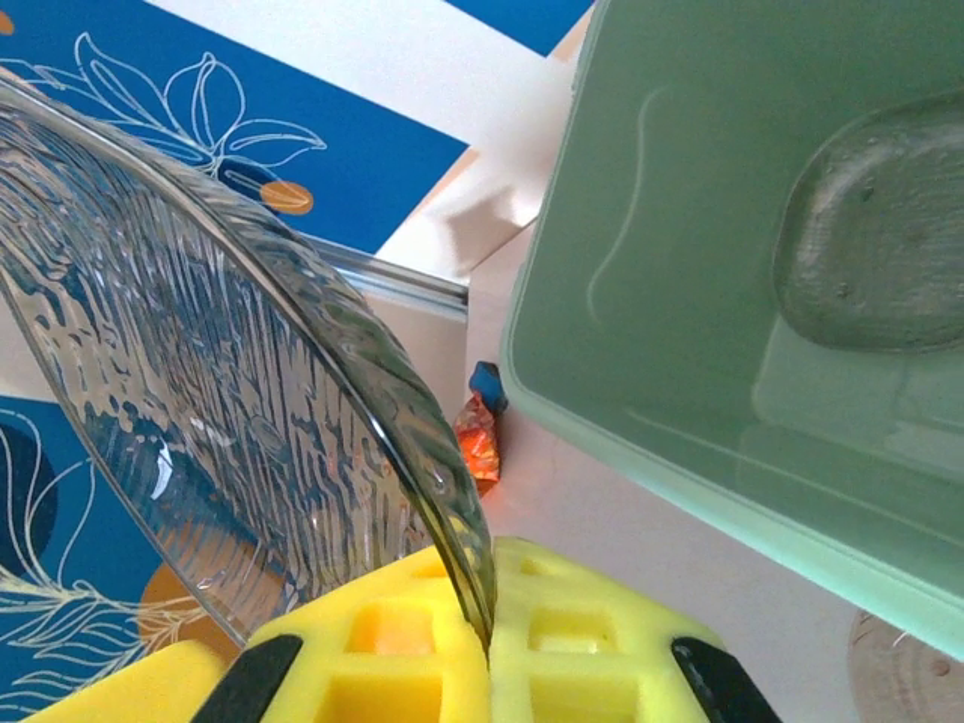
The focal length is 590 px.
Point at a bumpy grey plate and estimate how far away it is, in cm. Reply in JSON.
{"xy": [881, 241], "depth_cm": 34.4}
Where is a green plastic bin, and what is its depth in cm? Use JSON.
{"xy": [663, 271], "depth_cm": 35.4}
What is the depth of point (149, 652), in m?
0.558
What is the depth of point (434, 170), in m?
0.633
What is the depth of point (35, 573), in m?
0.533
